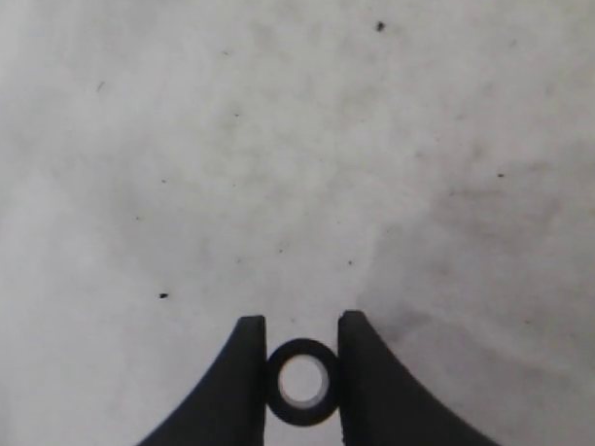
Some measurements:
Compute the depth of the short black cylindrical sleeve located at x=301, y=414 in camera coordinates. 10.2 cm
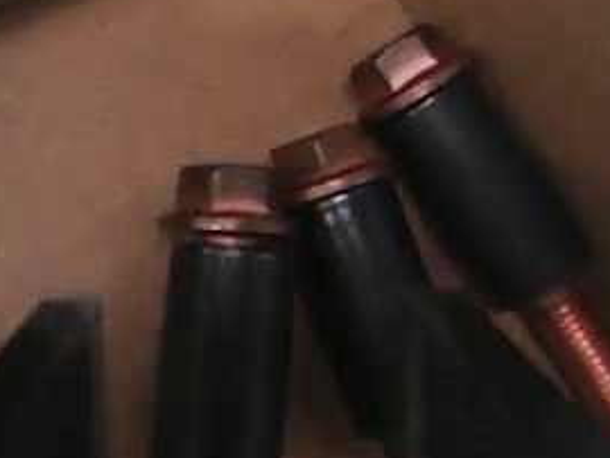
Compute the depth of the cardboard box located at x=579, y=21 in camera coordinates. 14.8 cm
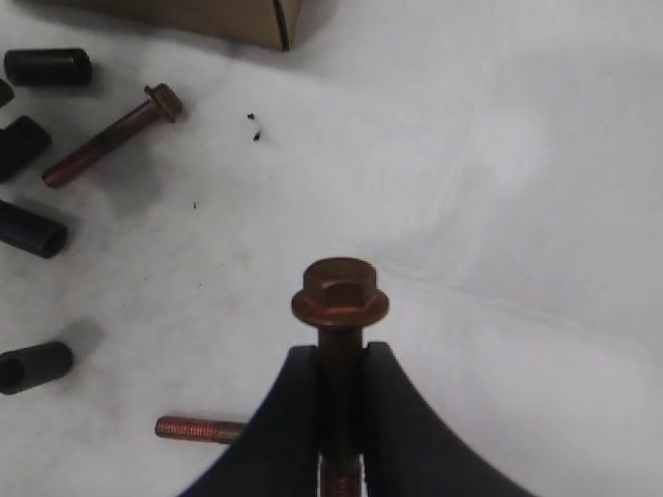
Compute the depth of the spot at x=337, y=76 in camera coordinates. 24.9 cm
